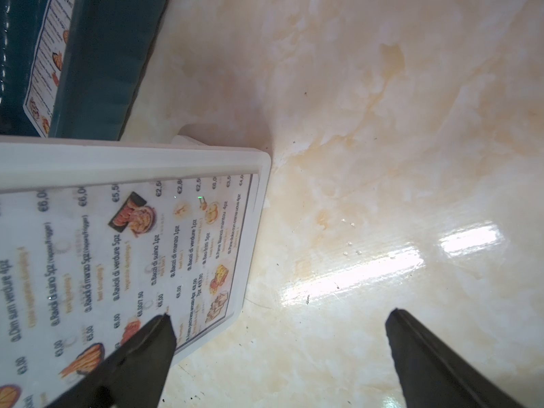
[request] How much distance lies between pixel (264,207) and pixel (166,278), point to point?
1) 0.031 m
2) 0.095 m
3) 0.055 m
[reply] 2
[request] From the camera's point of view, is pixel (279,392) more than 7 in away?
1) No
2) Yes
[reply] 2
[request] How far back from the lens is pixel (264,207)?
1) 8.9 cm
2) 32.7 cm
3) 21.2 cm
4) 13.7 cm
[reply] 3
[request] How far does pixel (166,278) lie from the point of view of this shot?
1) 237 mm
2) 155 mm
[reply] 2
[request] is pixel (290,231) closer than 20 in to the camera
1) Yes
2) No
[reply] 1
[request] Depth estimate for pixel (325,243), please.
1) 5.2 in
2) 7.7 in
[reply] 2
